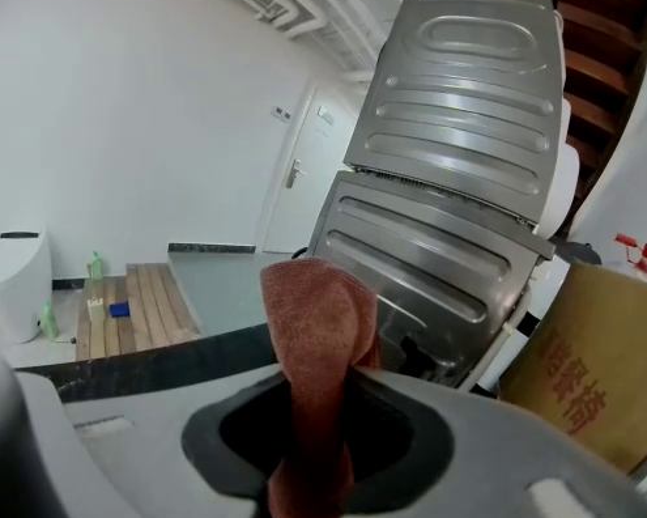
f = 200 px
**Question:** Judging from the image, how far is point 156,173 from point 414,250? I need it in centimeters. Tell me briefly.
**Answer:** Looks like 181.5 cm.

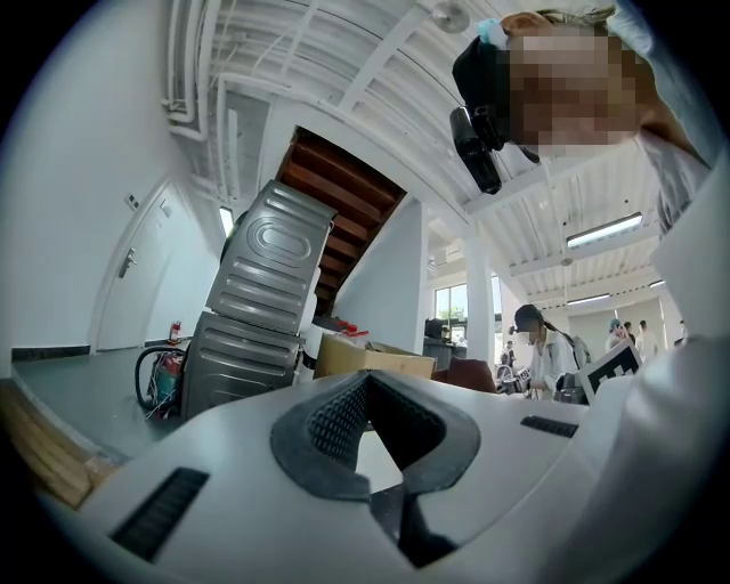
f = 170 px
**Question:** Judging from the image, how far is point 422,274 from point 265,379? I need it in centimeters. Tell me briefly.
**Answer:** Looks like 133.8 cm.

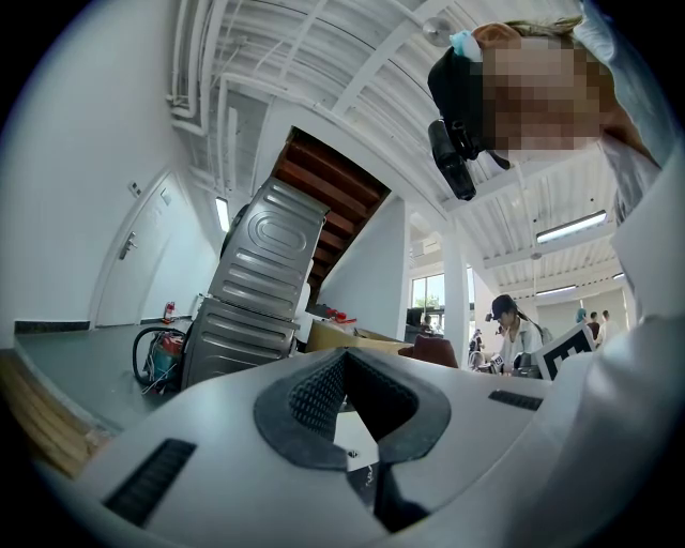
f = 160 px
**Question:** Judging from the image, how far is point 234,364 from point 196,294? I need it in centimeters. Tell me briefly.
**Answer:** Looks like 452.1 cm.

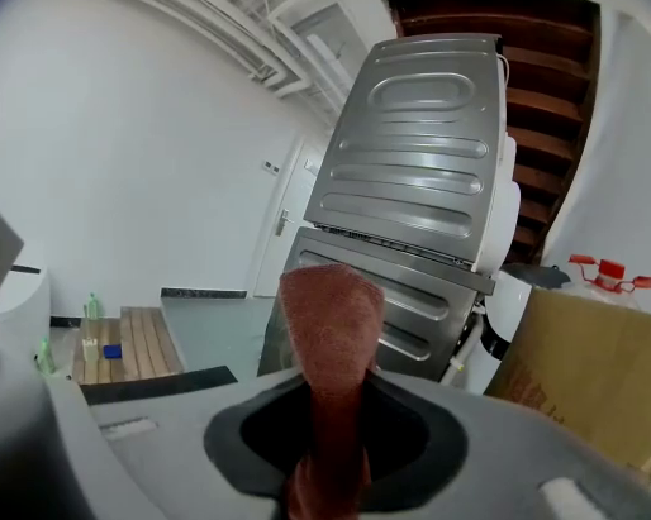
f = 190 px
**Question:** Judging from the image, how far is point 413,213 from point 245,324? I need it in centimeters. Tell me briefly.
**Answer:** Looks like 169.5 cm.

